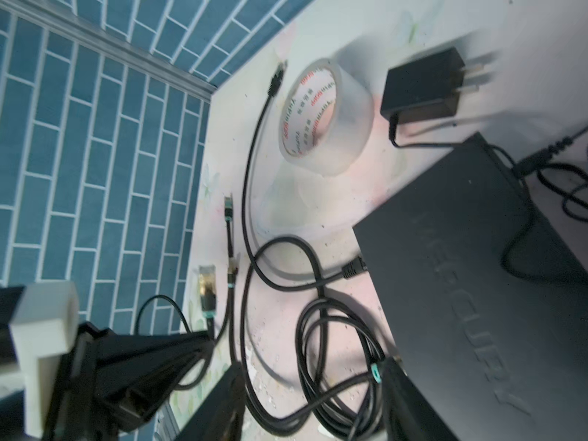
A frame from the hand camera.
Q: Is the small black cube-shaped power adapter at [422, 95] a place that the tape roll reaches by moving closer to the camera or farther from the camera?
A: Closer.
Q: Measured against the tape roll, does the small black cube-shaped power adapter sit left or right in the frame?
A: Right.
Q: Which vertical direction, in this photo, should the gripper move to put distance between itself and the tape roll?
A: Down.
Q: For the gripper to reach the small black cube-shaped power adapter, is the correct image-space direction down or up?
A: Up.
